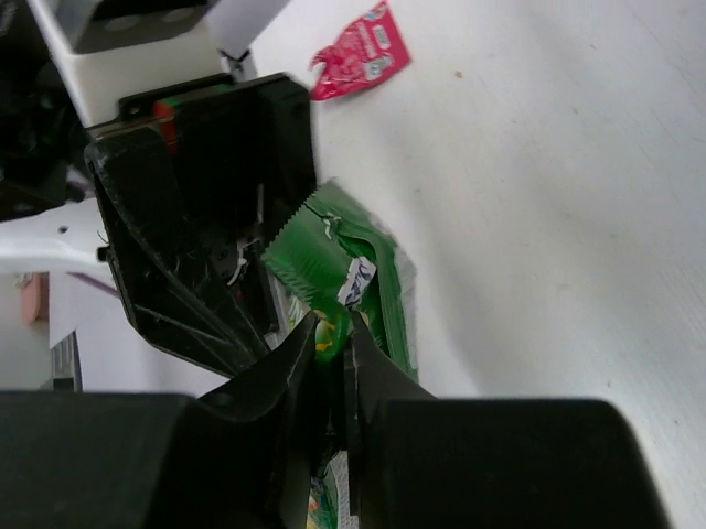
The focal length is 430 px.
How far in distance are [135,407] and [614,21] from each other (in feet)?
1.236

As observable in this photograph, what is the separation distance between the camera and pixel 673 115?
0.267 m

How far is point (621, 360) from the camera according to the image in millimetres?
265

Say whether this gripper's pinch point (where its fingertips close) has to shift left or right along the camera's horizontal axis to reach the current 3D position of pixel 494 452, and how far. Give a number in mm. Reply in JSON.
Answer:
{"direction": "right", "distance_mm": 17}

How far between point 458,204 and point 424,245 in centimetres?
4.3

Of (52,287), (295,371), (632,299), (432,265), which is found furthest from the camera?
(52,287)

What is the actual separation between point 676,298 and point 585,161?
4.16 inches

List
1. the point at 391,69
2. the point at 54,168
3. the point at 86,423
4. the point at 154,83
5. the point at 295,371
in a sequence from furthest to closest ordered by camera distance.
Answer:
1. the point at 391,69
2. the point at 54,168
3. the point at 154,83
4. the point at 295,371
5. the point at 86,423

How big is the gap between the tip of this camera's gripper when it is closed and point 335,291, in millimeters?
10

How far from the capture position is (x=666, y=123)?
0.269 meters

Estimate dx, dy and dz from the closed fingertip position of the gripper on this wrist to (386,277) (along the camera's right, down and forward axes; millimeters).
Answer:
(19, -14, 14)

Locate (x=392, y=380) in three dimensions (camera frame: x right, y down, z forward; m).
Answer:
(0.008, 0.021, 0.085)

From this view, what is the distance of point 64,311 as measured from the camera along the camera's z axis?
0.810 meters

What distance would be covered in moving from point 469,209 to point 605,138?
103mm

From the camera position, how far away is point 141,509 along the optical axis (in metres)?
0.032

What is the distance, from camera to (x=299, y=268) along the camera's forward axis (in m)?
0.159

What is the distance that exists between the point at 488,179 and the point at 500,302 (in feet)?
0.319

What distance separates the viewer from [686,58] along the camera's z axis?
0.268 metres

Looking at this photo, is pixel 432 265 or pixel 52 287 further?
pixel 52 287

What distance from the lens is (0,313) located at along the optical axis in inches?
77.64

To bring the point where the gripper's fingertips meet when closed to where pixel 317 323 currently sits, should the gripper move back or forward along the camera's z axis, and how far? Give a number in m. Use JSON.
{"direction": "back", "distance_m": 0.019}

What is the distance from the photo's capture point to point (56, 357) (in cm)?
79.4

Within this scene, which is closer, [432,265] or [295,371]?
[295,371]

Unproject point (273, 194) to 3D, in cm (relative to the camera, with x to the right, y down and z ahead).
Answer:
(-3.8, -3.6, 20.2)

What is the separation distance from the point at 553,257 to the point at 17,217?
0.339 m

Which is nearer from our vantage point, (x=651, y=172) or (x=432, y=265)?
(x=651, y=172)

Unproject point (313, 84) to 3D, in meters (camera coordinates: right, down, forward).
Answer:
(-0.044, -0.207, 0.477)
